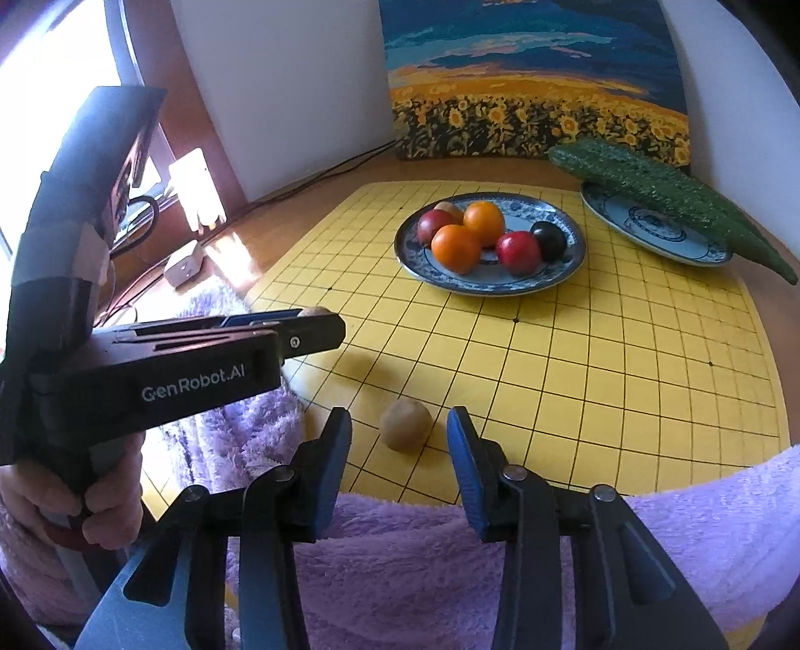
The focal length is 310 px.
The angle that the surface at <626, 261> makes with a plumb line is 90 deg.
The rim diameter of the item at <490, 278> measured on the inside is 0.136 m.
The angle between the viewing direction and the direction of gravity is 45 deg.
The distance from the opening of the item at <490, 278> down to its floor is 0.011 m.
